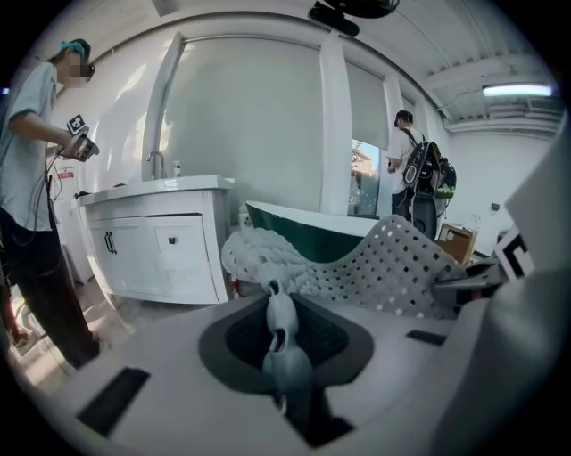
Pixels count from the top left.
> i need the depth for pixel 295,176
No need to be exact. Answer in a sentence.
The distance from the camera to pixel 295,176 is 1189 mm.
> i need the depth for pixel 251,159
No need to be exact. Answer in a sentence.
The distance from the camera to pixel 251,159 is 1056 mm.
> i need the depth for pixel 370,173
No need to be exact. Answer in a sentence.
The distance from the camera to pixel 370,173 is 1569 mm.
